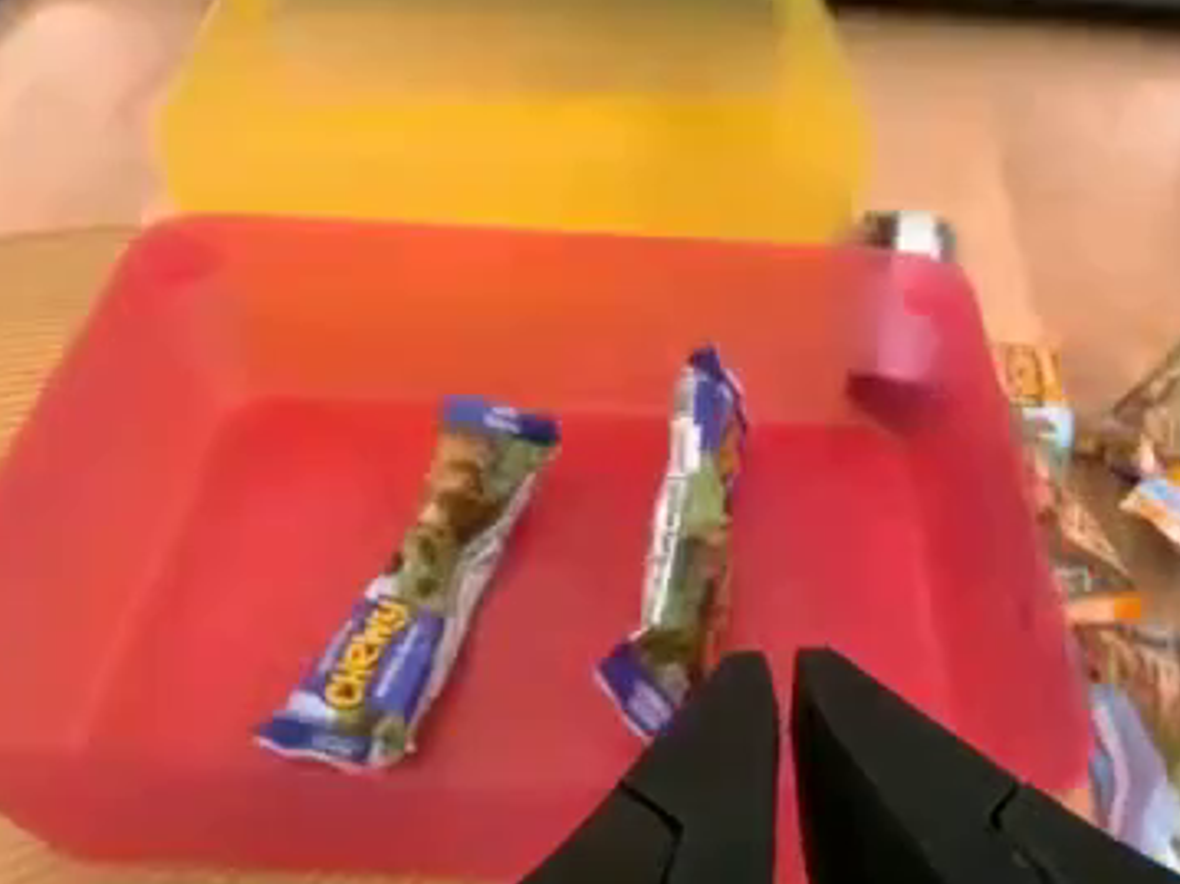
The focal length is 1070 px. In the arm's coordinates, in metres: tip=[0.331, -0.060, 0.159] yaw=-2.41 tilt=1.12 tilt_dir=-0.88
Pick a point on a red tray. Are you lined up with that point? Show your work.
Red tray: at (188, 517)
Spot straight below the gripper: below the picture
Error right in the picture ≈ -0.154 m
Error up in the picture ≈ 0.167 m
Picture right, in the arm's axes = (cos(yaw), sin(yaw)) = (cos(-2.41), sin(-2.41)) = (-0.744, -0.668)
Picture up, in the arm's axes = (-sin(yaw), cos(yaw)) = (0.668, -0.744)
Move = error right × picture right + error up × picture up = -0.154 × (-0.744, -0.668) + 0.167 × (0.668, -0.744) = (0.226, -0.021) m
New position = tip + move = (0.331, -0.060) + (0.226, -0.021) = (0.557, -0.081) m
Length of the move = √(0.226² + (-0.021)²) = 0.227 m
Lined up (within 0.02 m)? 0.227 ≥ 0.02, so no
